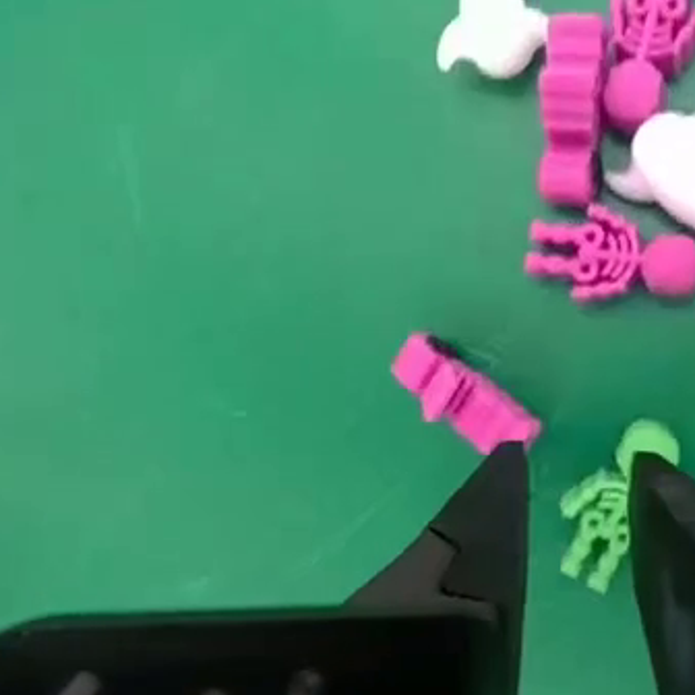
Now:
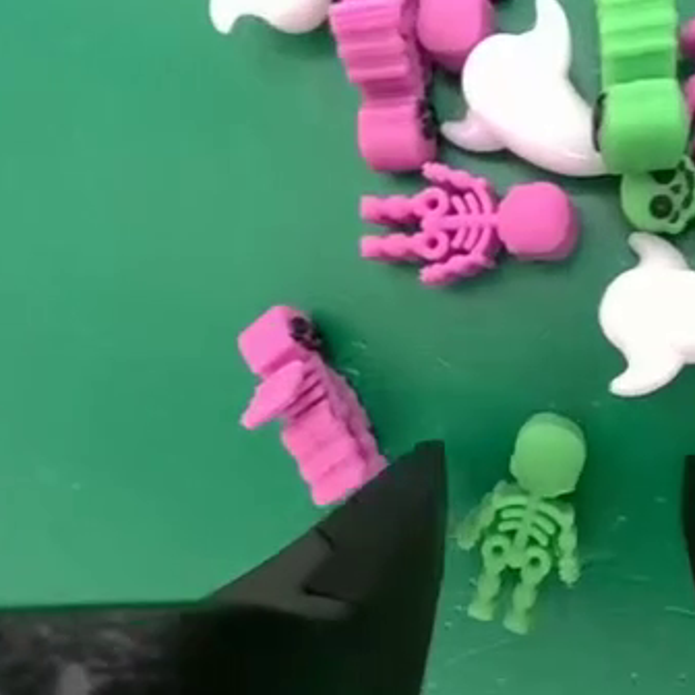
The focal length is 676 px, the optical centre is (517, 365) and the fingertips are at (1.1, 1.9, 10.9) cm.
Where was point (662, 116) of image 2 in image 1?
out of view
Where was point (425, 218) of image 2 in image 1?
[582, 247]
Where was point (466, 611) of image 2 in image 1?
[559, 565]
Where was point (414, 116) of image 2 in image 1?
[587, 165]
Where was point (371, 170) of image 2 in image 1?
[540, 200]
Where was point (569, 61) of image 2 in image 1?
out of view
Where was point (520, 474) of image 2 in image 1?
[622, 465]
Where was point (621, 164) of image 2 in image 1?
out of view
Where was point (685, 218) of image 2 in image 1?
out of view
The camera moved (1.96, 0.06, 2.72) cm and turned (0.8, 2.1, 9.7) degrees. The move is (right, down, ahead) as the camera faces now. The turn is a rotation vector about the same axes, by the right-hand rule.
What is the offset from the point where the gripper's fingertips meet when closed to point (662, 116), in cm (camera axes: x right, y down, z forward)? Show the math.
In image 1: out of view, so can't triangulate
Depth by eye ≈ 9.2 cm
Right of the camera = (x - centre x) · depth / focal length = (662 - 517) · 9.2 / 676 = 2.0 cm
Down from the camera = (y - centre y) · depth / focal length = (116 - 365) · 9.2 / 676 = -3.4 cm
From the fingertips = (right, down, depth) - fingertips = (2.0, -3.4, 9.2) - (1.1, 1.9, 10.9) = (0.9, -5.3, -1.7) cm
Between the fingers? no
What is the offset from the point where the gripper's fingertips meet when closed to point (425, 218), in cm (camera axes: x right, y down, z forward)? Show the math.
In image 1: (582, 247)
Lens distortion: small
With the camera's turn undone = (582, 247) rotated by (-0.8, -2.1, -9.7) degrees = (537, 250)
Parallax in x = 537 - 425 = 112 px
Pixels from centre = 537 - 517 = 20 px
Depth = (focal length · move right - pixels from centre · move ahead) / parallax = (676 · 1.96 - 20 · 2.72) / 112 = (1324.96 - 54.4) / 112 = 1270.56 / 112 = 11.3 cm
Right of the camera = (x - centre x) · depth / focal length = (425 - 517) · 11.3 / 676 = -1.5 cm
Down from the camera = (y - centre y) · depth / focal length = (218 - 365) · 11.3 / 676 = -2.5 cm
From the fingertips = (right, down, depth) - fingertips = (-1.5, -2.5, 11.3) - (1.1, 1.9, 10.9) = (-2.6, -4.4, 0.4) cm
Between the fingers? no
